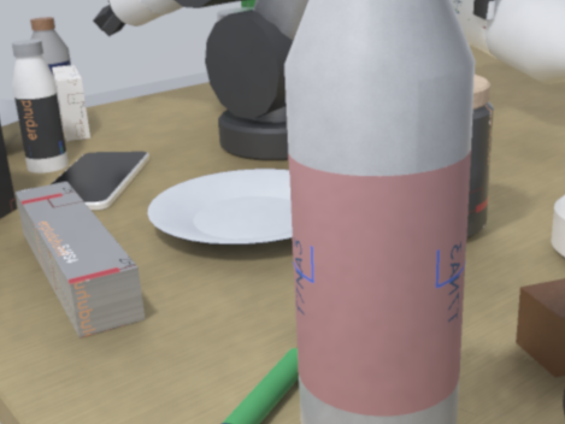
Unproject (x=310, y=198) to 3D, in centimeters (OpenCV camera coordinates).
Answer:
(1.1, -0.6, 30.6)

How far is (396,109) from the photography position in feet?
0.910

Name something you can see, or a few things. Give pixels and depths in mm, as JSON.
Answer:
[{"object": "plate", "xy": [228, 207], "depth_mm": 665}]

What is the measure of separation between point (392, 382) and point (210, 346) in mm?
167

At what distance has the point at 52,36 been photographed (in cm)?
95.9

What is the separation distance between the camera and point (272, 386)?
1.304 feet

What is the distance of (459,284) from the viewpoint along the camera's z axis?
324 mm

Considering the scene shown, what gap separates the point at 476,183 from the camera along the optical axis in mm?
568

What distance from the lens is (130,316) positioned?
48.8 cm

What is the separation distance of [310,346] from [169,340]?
0.160 meters

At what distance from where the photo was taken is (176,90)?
44.64 inches

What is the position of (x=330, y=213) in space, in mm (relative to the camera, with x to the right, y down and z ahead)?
(19, 1, 300)

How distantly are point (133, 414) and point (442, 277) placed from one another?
0.189m

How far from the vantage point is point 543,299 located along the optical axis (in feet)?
1.381
